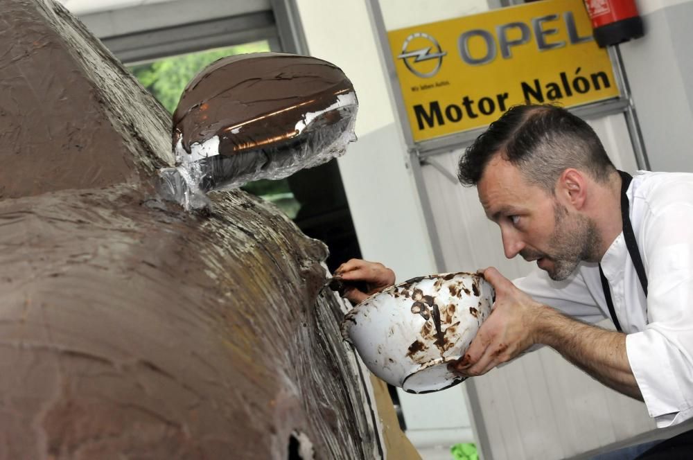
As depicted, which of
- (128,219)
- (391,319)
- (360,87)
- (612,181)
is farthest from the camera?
(360,87)

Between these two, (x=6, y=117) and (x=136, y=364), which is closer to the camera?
(x=136, y=364)

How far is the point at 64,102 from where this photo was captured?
46.5 inches

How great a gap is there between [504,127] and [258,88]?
1673mm

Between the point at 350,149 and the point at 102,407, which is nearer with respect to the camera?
the point at 102,407

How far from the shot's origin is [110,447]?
56cm

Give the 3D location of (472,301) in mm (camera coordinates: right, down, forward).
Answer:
(278, 157, 1792)

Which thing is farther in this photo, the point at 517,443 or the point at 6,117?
the point at 517,443

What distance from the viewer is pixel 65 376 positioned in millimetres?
586

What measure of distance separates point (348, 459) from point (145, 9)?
5.87 meters

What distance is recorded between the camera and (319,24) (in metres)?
5.88

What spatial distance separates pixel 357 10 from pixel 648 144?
7.09ft

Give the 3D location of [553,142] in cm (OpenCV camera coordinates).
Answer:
(65, -27, 255)

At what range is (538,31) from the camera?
4.82 metres

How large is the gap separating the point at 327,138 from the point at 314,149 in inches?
1.0

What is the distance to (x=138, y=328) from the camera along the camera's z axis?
65 cm

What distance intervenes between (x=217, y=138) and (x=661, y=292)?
1.45 metres

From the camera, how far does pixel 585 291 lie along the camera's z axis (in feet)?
9.66

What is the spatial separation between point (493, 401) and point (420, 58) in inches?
77.7

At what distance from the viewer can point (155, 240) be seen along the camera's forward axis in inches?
32.7

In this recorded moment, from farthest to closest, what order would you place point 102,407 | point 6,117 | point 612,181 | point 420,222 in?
1. point 420,222
2. point 612,181
3. point 6,117
4. point 102,407

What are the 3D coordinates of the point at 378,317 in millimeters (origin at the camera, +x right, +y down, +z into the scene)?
(66, 183, 1707)

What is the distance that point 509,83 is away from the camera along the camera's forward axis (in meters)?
4.74
